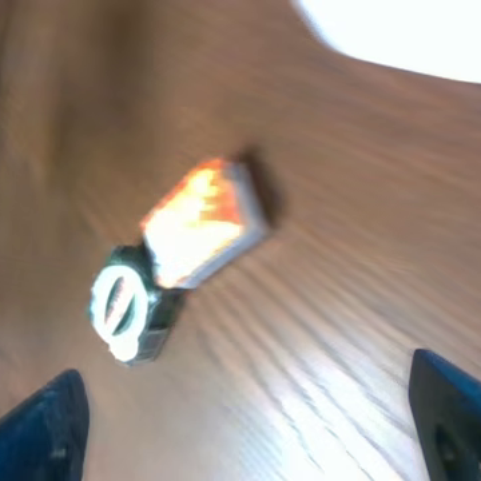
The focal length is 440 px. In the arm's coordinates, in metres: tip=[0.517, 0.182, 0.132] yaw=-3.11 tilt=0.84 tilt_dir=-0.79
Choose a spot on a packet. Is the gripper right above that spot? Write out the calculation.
Packet: pixel (203, 223)
Spot straight below the gripper: (414, 347)
Error right in the image ~ -0.105 m
Error up in the image ~ 0.065 m
Image right, in the arm's axes = (cos(yaw), sin(yaw)) = (cos(-3.11), sin(-3.11)) = (-1.000, -0.032)
Image up, in the arm's axes = (-sin(yaw), cos(yaw)) = (0.032, -1.000)
Move = error right * image right + error up * image up = -0.105 * (-1.000, -0.032) + 0.065 * (0.032, -1.000) = (0.107, -0.062) m
Target = tip + move = (0.517, 0.182) + (0.107, -0.062) = (0.624, 0.120) m
Length of the move = sqrt(0.107**2 + (-0.062)**2) = 0.124 m
Lined up (within 0.02 m)? 0.124 >= 0.02, so no
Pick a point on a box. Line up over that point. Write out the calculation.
Box: pixel (130, 310)
Spot straight below the gripper: (414, 347)
Error right in the image ~ -0.180 m
Error up in the image ~ 0.015 m
Image right, in the arm's axes = (cos(yaw), sin(yaw)) = (cos(-3.11), sin(-3.11)) = (-1.000, -0.032)
Image up, in the arm's axes = (-sin(yaw), cos(yaw)) = (0.032, -1.000)
Move = error right * image right + error up * image up = -0.180 * (-1.000, -0.032) + 0.015 * (0.032, -1.000) = (0.180, -0.009) m
Target = tip + move = (0.517, 0.182) + (0.180, -0.009) = (0.697, 0.173) m
Length of the move = sqrt(0.180**2 + (-0.009)**2) = 0.180 m
Lined up to begin with (within 0.02 m)? 0.180 >= 0.02, so no
